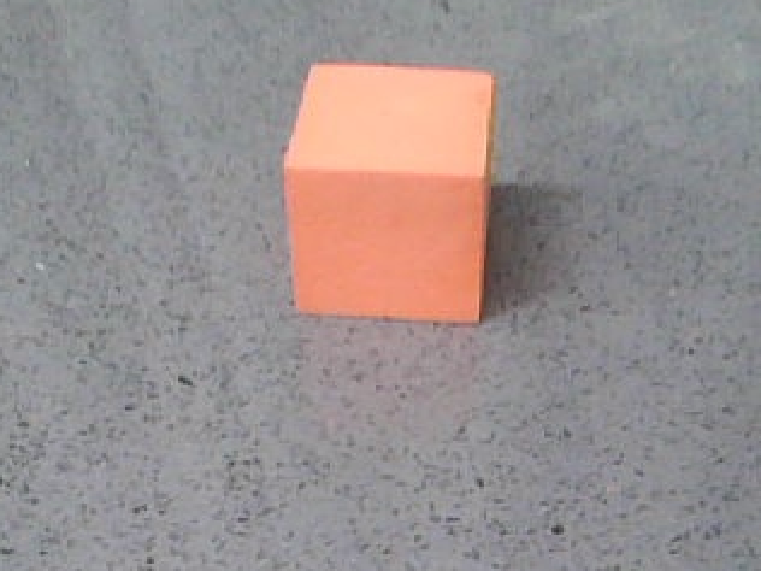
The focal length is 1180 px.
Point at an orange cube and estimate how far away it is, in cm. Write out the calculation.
Position in the image: (388, 157)
Opposite edges: (380, 315), (392, 65)
Size in pixels = √((392 − 380)² + (315 − 65)²) = 250 px
Physical size ≈ 8.2 cm
Depth = focal length × physical size ÷ size in pixels = 1180 × 8.2 ÷ 250 = 38.7 cm
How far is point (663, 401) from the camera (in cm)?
36.7
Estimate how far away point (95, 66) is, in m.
0.51
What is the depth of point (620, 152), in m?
0.46
